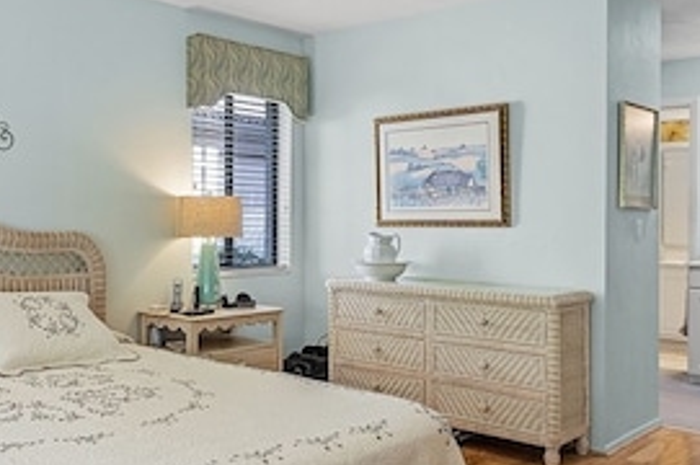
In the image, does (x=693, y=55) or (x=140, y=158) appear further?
(x=693, y=55)

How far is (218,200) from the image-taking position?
431 centimetres

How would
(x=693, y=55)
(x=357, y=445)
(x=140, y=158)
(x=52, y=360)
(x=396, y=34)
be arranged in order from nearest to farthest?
(x=357, y=445), (x=52, y=360), (x=140, y=158), (x=396, y=34), (x=693, y=55)

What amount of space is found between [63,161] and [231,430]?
2.13 meters

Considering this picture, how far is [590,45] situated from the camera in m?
4.34

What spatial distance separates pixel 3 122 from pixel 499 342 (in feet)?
8.94

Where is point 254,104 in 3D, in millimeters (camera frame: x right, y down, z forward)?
(-663, -867, 5159)

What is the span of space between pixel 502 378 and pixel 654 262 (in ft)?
4.55

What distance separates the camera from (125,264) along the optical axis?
4105mm

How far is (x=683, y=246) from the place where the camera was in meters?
7.27

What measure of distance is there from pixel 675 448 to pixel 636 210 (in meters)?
1.26

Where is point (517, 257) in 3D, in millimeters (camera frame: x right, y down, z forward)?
(885, 128, 4642)

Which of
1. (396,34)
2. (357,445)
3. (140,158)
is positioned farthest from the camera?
(396,34)

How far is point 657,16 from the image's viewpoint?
16.1ft

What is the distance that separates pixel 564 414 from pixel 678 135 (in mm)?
3792

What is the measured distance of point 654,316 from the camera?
195 inches

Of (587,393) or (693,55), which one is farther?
(693,55)

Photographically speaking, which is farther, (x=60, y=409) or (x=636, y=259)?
(x=636, y=259)

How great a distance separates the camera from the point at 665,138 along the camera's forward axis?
716 cm

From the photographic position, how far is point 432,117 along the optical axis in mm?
4826

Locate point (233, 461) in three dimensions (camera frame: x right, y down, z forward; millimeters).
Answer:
(-306, 583, 1971)

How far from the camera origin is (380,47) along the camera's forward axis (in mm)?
5069

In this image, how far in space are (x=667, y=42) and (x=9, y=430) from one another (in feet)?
18.0
